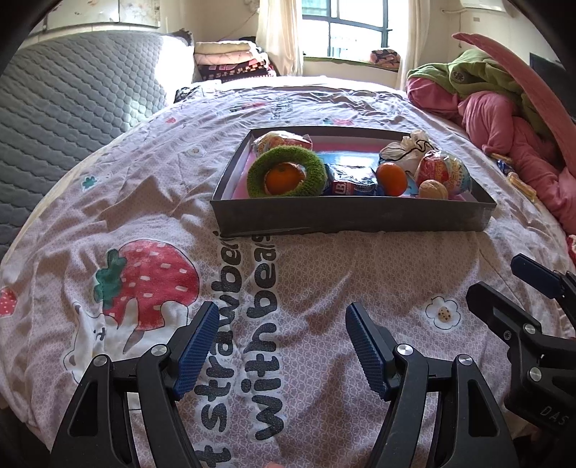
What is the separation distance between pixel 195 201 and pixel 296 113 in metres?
0.390

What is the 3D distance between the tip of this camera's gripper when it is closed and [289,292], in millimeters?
22

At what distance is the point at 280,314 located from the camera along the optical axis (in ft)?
0.463

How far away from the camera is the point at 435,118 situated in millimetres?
609

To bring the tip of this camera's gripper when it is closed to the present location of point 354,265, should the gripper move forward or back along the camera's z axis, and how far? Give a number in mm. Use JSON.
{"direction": "forward", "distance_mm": 28}

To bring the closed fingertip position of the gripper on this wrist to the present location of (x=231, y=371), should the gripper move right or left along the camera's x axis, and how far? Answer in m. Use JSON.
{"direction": "left", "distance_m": 0.030}

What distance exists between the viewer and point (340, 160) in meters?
0.287

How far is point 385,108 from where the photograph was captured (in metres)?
0.555

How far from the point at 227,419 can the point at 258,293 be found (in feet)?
0.285

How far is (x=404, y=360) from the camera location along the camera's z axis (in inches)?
2.55

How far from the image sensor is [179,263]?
0.158m

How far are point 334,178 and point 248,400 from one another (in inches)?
7.25

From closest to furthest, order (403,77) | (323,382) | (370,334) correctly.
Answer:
1. (370,334)
2. (323,382)
3. (403,77)

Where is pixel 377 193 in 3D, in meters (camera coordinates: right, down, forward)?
(0.086, -0.050, 0.190)

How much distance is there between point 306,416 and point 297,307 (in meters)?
0.072

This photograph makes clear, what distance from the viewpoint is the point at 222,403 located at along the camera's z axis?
9.6cm

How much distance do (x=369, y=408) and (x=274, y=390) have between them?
5.5cm

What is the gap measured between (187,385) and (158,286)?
0.331 feet

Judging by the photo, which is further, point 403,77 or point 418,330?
point 403,77

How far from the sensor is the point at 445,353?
0.109 m

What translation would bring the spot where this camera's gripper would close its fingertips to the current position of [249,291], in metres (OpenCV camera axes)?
(-0.024, -0.004, 0.019)

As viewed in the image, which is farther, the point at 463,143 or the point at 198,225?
the point at 463,143

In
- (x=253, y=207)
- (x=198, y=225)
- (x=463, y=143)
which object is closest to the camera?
(x=253, y=207)

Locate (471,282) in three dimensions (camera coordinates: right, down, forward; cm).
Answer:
(16.1, 3.1, 14.0)

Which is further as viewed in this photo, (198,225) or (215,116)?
(215,116)

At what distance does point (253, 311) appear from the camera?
0.141 meters

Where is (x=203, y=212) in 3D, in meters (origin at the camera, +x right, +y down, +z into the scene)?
(-0.084, -0.036, 0.218)
